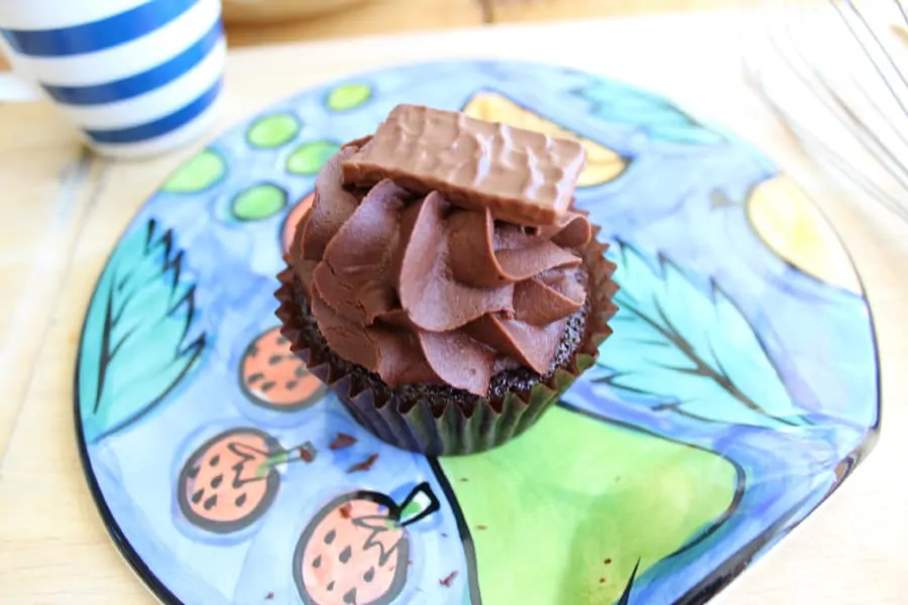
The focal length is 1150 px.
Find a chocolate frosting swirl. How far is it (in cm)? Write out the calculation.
Position in the image: (434, 283)
Endpoints: (293, 249), (571, 314)
Size in the image = sqrt((571 - 293)^2 + (314 - 249)^2) = 285 px
Real size: about 6.0 cm
Depth = focal length * real size / size in the image = 1150 * 6.0 / 285 = 24.2 cm
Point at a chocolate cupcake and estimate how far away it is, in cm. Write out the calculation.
Position in the image: (446, 280)
Endpoints: (431, 453), (461, 114)
Size in the image = sqrt((461 - 431)^2 + (453 - 114)^2) = 340 px
Real size: about 7.2 cm
Depth = focal length * real size / size in the image = 1150 * 7.2 / 340 = 24.4 cm
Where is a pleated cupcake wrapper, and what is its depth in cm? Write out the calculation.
Position in the image: (453, 418)
Endpoints: (338, 397), (595, 358)
Size in the image = sqrt((595 - 338)^2 + (397 - 358)^2) = 260 px
Real size: about 5.8 cm
Depth = focal length * real size / size in the image = 1150 * 5.8 / 260 = 25.7 cm
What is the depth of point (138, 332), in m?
0.29
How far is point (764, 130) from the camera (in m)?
0.33
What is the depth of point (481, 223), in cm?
23.6
